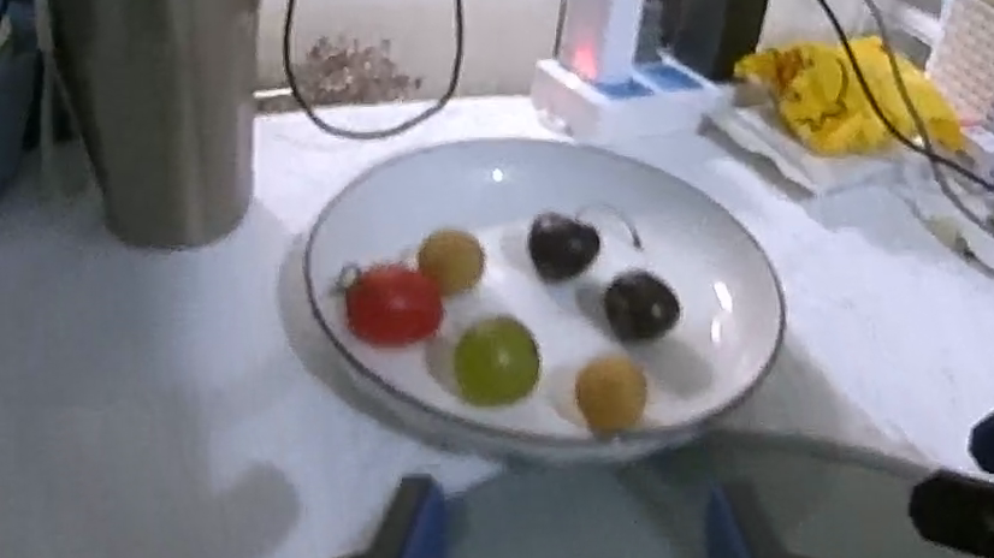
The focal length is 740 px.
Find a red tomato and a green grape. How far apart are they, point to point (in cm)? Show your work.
Red tomato: at (391, 303), depth ~ 23.8 cm
Green grape: at (498, 362), depth ~ 22.8 cm
Difference in the image plane ~ 4.1 cm
Depth difference = 23.8 - 22.8 = 1.0 cm
Straight-line distance = sqrt(difference in the image plane**2 + depth difference**2) = sqrt(4.1**2 + 1.0**2) = 4.2 cm
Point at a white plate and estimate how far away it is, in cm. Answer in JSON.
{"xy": [485, 189], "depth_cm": 32.2}
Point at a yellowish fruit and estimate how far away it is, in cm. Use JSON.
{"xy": [611, 390], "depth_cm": 23.0}
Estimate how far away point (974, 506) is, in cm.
14.9
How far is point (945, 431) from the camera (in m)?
0.27
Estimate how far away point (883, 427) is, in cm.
26.5
